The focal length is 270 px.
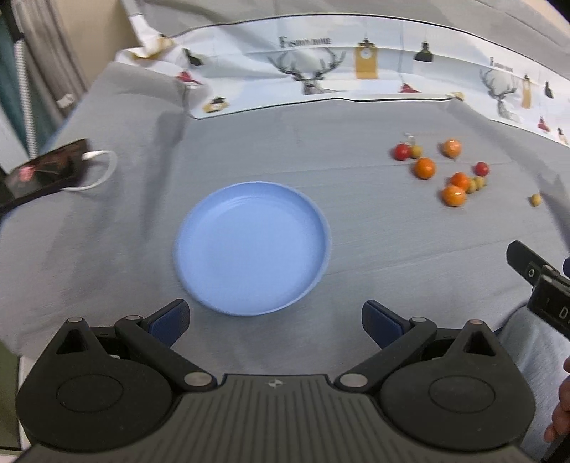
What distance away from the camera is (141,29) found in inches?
13.37

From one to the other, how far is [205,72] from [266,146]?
0.951 ft

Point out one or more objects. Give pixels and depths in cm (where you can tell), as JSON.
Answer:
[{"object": "blue plate", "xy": [249, 299], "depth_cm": 31.3}, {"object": "table", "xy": [356, 228], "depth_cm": 36.7}, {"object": "grey cloth", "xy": [107, 249], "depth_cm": 26.7}, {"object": "white cable", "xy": [89, 155]}, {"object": "phone", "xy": [42, 170]}]

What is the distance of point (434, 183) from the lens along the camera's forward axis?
404 millimetres

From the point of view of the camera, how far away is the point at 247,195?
387mm

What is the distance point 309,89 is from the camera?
0.56 m

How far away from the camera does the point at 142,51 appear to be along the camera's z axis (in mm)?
369

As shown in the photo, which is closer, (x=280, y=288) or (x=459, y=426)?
(x=459, y=426)

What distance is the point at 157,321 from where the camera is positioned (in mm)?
102

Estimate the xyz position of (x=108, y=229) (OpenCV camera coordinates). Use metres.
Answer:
(-0.207, -0.010, 0.277)

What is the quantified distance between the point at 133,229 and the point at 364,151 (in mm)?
401

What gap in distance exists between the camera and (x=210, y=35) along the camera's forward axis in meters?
0.48

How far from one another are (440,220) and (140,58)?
619mm

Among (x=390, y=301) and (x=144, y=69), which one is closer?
(x=390, y=301)

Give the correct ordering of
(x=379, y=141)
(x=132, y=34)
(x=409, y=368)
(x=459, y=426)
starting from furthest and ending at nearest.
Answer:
(x=132, y=34)
(x=379, y=141)
(x=409, y=368)
(x=459, y=426)

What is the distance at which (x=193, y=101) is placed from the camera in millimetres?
519

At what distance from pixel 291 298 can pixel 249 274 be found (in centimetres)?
6.4

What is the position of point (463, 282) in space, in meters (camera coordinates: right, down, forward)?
(0.264, 0.063, 0.307)
